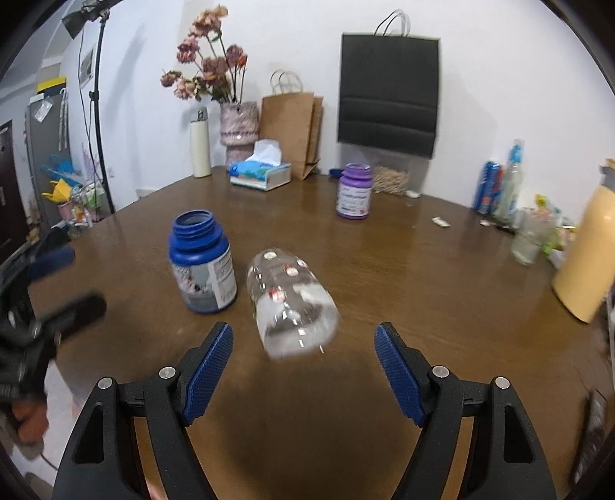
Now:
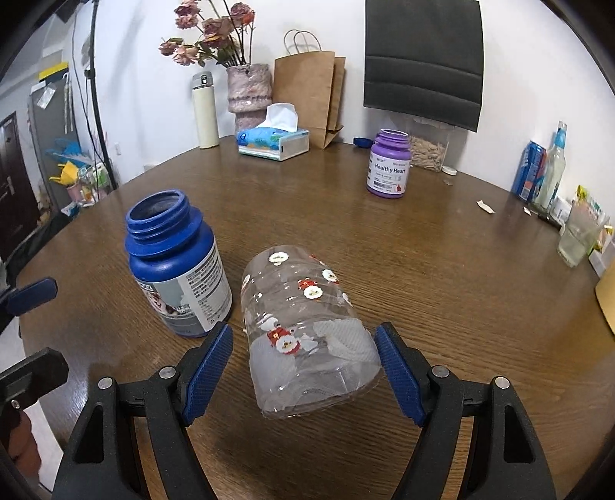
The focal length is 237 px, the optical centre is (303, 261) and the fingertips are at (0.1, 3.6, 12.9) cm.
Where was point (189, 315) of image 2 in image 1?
[210, 294]
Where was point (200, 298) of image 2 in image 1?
[219, 280]
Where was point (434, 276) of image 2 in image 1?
[401, 281]
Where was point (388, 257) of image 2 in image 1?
[358, 267]
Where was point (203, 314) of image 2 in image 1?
[219, 293]
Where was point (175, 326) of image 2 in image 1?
[197, 304]
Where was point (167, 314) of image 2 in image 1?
[193, 293]
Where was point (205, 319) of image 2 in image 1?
[220, 297]
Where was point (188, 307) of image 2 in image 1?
[210, 287]
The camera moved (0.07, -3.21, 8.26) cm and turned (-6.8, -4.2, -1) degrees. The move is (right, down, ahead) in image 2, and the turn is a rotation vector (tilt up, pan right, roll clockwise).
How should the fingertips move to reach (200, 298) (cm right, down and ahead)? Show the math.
Same point in image 1: (219, 280)
Lens distortion: small
Without the rotation = (219, 280) rotated by (6.8, 4.2, 1) degrees = (238, 250)
Disparity in y = 250 - 298 = -48 px
Pixels from centre = 250 - 261 = -11 px
Depth = (focal length * move down - pixels from centre * move ahead) / disparity = (237 * (-3.21) - (-11) * 8.26) / (-48) = (-760.77 - (-90.86)) / (-48) = -669.91 / (-48) = 14.0 cm
Right of the camera ~ -6.6 cm
Down from the camera ~ 2.4 cm
Offset = (right, down, depth) - fingertips = (-6.6, 2.4, 14.0) - (0.1, 3.6, 12.9) = (-6.7, -1.2, 1.1) cm
Between the fingers? no
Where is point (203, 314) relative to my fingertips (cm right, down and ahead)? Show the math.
Same point in image 1: (219, 293)
Lens distortion: small
Without the rotation = (219, 293) rotated by (6.8, 4.2, 1) degrees = (238, 263)
Disparity in y = 263 - 314 = -51 px
Pixels from centre = 263 - 261 = 2 px
Depth = (focal length * move down - pixels from centre * move ahead) / disparity = (237 * (-3.21) - 2 * 8.26) / (-51) = (-760.77 - 16.52) / (-51) = -777.29 / (-51) = 15.2 cm
Right of the camera ~ -7.1 cm
Down from the camera ~ 3.7 cm
Offset = (right, down, depth) - fingertips = (-7.1, 3.7, 15.2) - (0.1, 3.6, 12.9) = (-7.2, 0.1, 2.3) cm
Between the fingers? no
